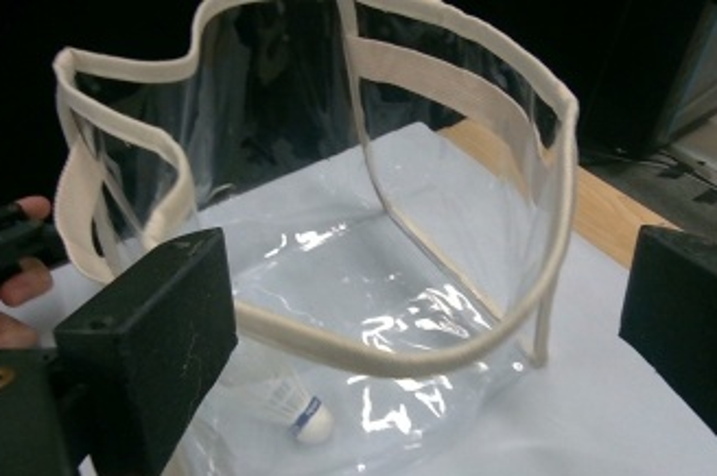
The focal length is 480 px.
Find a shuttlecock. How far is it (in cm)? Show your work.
Pixel: (261, 376)
Edge pixels: (260, 415), (299, 376)
Size in the image = √((299 - 260)² + (415 - 376)²) = 55 px
Real size ≈ 3.6 cm
Distance = focal length · real size / size in the image = 480 · 3.6 / 55 = 31.4 cm
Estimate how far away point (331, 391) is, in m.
0.327
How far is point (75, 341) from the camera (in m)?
0.062
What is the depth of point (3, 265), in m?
0.305
